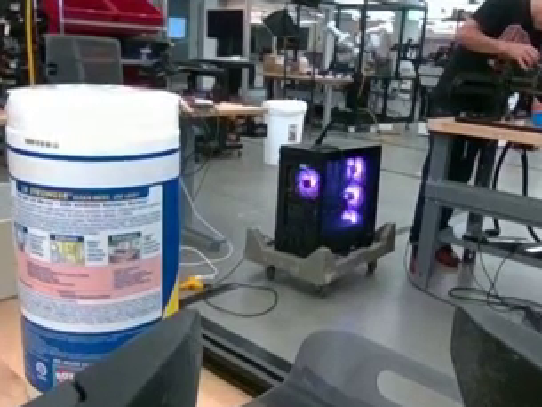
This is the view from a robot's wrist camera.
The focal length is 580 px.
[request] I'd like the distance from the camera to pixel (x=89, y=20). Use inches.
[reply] 142.6 inches
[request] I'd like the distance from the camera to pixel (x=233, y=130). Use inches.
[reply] 195.7 inches
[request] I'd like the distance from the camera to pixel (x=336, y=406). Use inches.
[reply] 14.1 inches
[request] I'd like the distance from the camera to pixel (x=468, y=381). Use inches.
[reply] 3.9 inches
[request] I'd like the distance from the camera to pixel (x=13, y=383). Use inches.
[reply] 16.5 inches
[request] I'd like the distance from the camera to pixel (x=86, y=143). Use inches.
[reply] 13.1 inches
